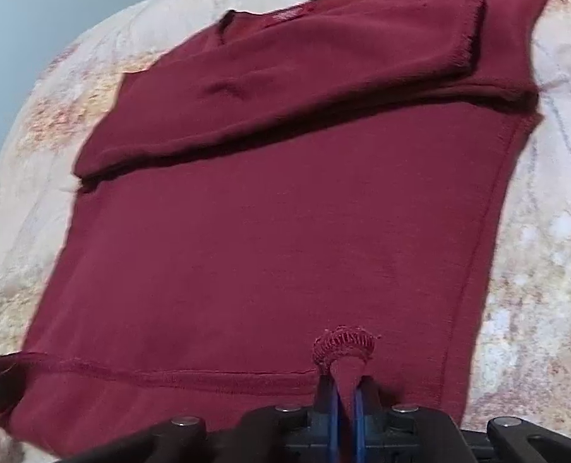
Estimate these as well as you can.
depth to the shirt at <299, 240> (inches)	10.7
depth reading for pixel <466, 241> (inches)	8.4
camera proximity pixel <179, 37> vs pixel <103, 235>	pixel <103, 235>
